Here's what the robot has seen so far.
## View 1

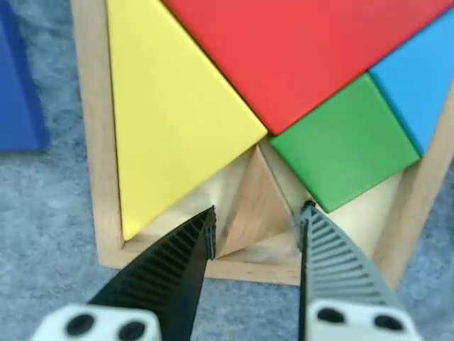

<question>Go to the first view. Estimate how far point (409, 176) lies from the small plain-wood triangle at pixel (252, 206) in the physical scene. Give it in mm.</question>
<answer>56 mm</answer>
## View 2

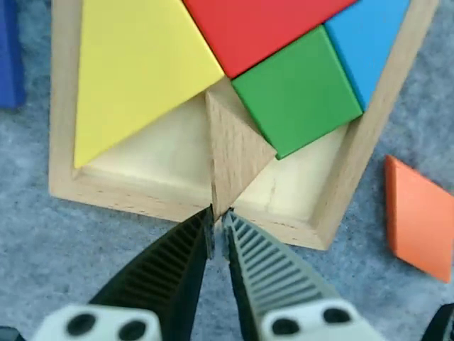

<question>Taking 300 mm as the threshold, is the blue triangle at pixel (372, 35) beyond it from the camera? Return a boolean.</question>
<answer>False</answer>
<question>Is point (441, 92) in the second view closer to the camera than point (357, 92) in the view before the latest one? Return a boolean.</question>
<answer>False</answer>
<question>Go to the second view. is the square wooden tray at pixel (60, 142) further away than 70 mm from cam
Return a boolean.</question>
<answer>True</answer>
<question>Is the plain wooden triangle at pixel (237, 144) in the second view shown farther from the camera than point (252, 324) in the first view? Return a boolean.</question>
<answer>False</answer>
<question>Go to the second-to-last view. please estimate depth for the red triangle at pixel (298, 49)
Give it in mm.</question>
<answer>95 mm</answer>
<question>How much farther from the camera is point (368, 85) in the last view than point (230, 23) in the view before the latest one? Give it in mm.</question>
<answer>23 mm</answer>
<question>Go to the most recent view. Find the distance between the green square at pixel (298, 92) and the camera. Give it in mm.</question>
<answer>114 mm</answer>
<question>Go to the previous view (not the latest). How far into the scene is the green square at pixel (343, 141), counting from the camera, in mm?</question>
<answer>105 mm</answer>
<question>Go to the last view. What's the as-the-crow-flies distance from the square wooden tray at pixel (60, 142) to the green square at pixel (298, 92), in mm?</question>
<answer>91 mm</answer>
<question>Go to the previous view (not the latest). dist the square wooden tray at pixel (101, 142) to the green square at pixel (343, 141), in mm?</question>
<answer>80 mm</answer>
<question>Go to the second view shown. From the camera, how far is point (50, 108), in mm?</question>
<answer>118 mm</answer>
